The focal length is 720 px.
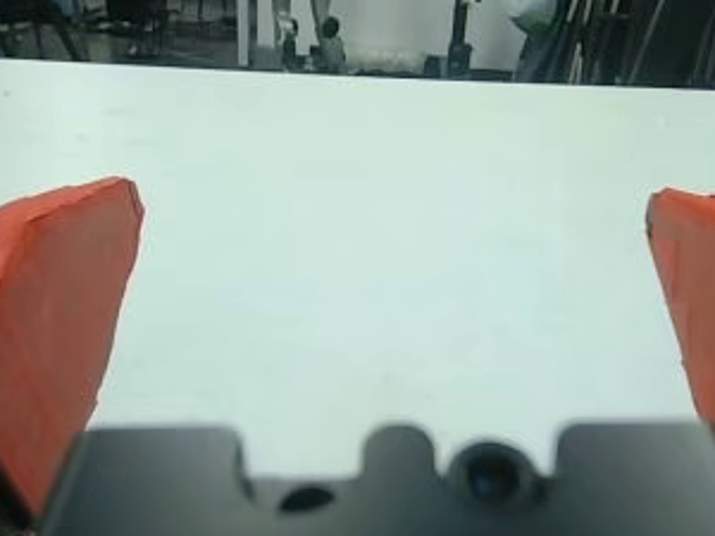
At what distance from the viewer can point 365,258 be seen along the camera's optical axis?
0.369 metres

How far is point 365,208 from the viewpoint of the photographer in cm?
43.2

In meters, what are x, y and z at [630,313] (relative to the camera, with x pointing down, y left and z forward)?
(0.021, -0.129, 0.331)

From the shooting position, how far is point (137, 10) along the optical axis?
430.0 cm

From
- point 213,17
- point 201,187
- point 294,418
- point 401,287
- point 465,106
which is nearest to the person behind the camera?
point 294,418

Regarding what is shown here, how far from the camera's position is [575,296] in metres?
0.342

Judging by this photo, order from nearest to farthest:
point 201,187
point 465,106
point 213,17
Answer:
point 201,187 < point 465,106 < point 213,17

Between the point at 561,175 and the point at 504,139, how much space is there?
0.088 metres

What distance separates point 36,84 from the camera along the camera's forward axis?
66.9cm

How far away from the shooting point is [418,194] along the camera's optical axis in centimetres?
46.2

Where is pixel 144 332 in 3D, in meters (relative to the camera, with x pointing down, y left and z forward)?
(0.026, 0.085, 0.292)

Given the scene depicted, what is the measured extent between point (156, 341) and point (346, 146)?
300mm

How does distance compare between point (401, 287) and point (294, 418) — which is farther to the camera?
point (401, 287)

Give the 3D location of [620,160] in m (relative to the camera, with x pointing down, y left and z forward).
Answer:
(-0.086, -0.211, 0.563)

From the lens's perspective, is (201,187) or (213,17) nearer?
(201,187)

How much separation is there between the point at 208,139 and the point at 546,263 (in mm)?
284

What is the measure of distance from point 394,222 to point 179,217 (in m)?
0.120

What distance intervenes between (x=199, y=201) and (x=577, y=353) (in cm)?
24.0

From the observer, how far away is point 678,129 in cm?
67.8

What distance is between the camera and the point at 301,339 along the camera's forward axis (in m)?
0.294

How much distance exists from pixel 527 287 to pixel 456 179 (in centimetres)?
16.4

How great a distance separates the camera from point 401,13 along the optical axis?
13.522 ft

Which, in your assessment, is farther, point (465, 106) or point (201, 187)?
point (465, 106)
